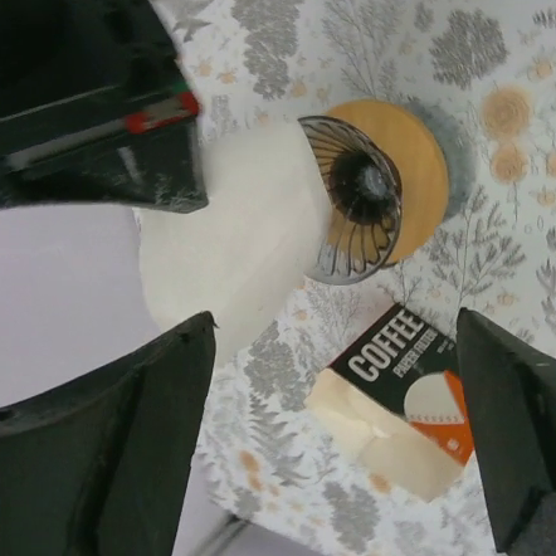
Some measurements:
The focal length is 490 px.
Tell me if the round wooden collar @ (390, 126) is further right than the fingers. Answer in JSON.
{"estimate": true}
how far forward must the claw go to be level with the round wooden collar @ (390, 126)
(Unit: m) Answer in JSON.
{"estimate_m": 0.200}
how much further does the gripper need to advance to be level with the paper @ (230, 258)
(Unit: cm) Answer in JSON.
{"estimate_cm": 6.1}
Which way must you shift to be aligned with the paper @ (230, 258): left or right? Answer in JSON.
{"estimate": "left"}
